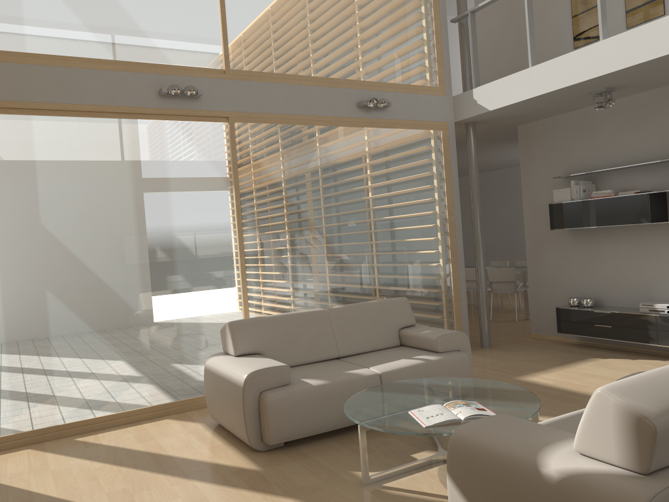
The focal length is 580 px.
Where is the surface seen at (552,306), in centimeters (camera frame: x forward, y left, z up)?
(713, -268, -68)

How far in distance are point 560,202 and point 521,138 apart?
1200 millimetres

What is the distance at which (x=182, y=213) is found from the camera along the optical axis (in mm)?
5219

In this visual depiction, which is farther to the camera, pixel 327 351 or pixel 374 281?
pixel 374 281

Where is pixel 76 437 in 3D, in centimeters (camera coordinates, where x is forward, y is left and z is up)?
(465, 207, -150)

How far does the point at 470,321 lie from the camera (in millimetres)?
9086

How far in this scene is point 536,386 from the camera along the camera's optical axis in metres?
5.12

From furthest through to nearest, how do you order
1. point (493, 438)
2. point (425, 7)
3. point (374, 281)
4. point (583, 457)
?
point (425, 7)
point (374, 281)
point (493, 438)
point (583, 457)

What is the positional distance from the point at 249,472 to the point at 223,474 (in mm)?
167

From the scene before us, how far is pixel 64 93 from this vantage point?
4730 millimetres

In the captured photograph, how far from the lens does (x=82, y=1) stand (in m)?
4.84

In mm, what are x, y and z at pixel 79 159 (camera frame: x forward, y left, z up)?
(4801, 2114, 761)

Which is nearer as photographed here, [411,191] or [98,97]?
[98,97]

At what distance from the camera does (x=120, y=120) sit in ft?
16.3

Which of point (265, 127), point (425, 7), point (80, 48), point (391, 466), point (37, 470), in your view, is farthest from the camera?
point (425, 7)

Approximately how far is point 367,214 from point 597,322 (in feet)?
9.01

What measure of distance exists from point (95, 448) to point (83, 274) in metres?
1.39

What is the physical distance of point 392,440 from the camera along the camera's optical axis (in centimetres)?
404

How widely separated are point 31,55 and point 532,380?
5.11 m

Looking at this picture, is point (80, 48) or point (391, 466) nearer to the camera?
point (391, 466)

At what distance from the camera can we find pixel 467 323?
22.4 ft

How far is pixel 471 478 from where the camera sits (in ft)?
7.80

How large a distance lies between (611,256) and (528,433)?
184 inches
